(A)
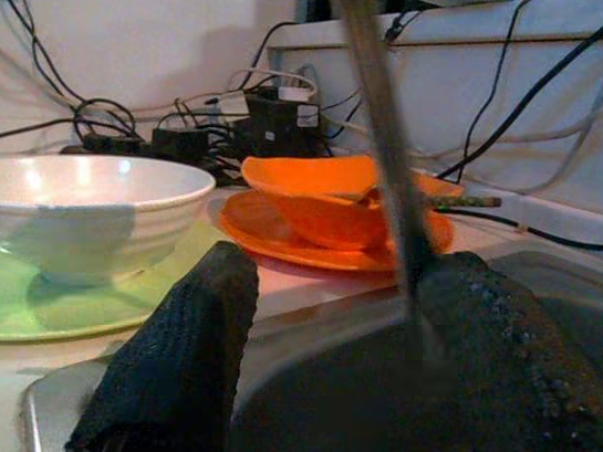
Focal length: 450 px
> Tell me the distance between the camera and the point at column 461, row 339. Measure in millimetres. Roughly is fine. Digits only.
78
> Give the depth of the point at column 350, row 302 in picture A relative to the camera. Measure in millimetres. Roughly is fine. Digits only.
292
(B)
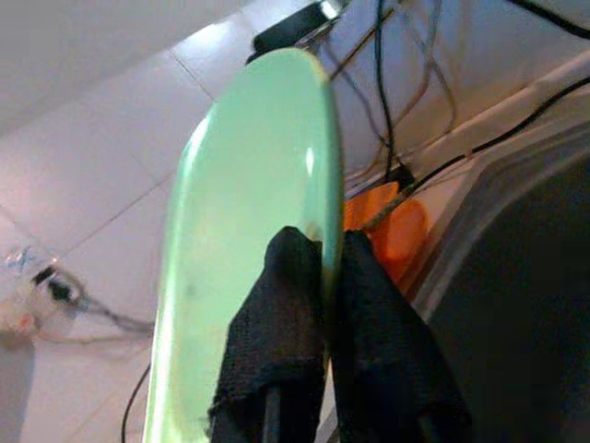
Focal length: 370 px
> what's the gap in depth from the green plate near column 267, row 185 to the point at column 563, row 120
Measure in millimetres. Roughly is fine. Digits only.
166
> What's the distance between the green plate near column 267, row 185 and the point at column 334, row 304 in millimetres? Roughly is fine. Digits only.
92
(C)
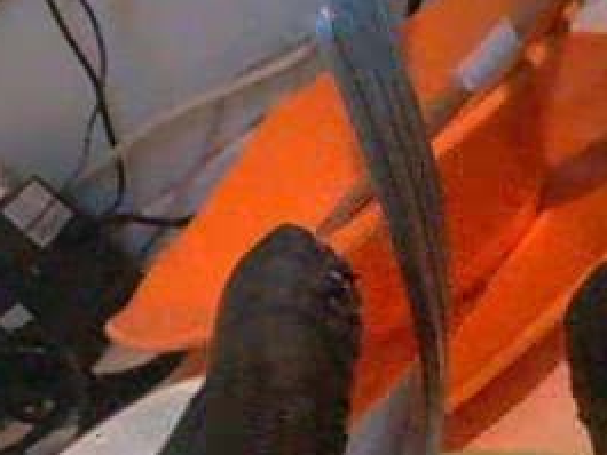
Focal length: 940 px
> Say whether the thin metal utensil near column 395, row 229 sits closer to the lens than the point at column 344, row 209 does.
Yes.
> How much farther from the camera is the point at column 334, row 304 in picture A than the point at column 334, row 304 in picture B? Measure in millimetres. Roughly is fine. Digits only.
211
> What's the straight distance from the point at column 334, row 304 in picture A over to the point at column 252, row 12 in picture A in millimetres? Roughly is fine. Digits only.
702
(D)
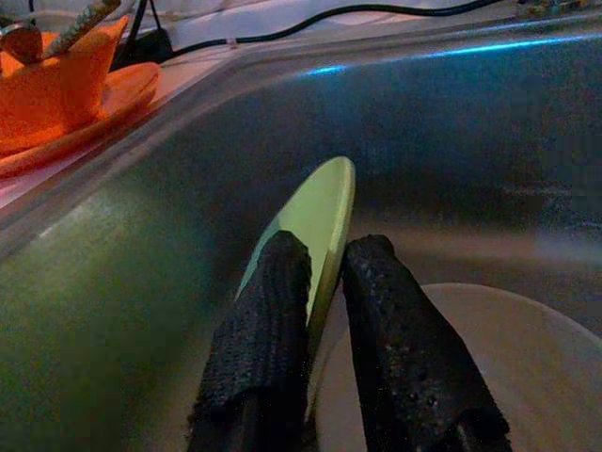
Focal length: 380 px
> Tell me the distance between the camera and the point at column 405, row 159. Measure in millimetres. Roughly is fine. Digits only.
292
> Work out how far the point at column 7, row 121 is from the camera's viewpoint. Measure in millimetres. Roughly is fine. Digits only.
249
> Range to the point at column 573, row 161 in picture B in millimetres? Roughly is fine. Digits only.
278
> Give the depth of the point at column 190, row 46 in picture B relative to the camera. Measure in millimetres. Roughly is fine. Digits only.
977
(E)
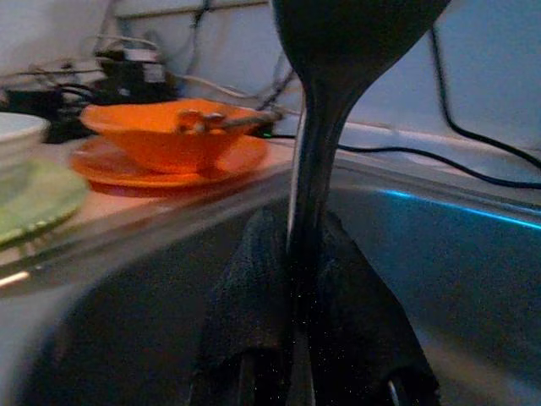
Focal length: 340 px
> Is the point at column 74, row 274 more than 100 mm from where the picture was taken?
Yes.
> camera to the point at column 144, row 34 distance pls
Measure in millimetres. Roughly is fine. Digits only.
720
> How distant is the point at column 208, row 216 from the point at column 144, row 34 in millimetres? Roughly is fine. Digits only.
617
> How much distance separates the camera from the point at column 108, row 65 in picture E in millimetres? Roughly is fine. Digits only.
618
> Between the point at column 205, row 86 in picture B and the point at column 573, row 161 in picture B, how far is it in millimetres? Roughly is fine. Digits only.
876
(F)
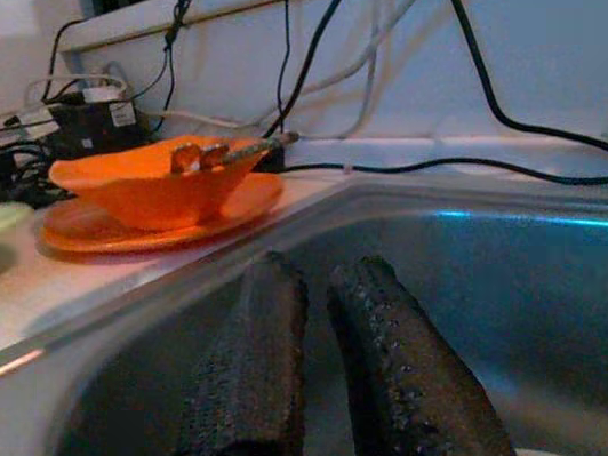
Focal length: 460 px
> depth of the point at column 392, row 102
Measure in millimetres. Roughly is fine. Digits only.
459
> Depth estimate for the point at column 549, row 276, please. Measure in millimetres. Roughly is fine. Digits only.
325
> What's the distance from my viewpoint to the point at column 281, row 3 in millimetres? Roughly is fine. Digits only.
484
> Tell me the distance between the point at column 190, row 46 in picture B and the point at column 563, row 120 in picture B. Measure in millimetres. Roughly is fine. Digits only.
914
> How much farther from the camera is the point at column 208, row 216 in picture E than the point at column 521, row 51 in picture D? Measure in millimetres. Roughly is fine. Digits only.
56
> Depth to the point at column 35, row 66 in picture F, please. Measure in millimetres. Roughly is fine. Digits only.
765
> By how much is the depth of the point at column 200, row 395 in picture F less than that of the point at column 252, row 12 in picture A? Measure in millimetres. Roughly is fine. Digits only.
758
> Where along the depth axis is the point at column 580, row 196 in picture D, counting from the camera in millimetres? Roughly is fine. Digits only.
256
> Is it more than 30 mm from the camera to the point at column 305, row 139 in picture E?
Yes.
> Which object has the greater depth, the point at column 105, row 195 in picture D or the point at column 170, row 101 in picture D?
point at column 170, row 101 in picture D
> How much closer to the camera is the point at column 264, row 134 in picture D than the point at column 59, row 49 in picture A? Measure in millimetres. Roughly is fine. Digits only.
378
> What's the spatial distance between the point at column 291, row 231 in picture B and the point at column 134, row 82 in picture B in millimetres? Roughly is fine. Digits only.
962
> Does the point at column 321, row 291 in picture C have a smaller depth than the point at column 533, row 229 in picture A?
Yes.
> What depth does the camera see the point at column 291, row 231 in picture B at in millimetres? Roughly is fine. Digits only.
86
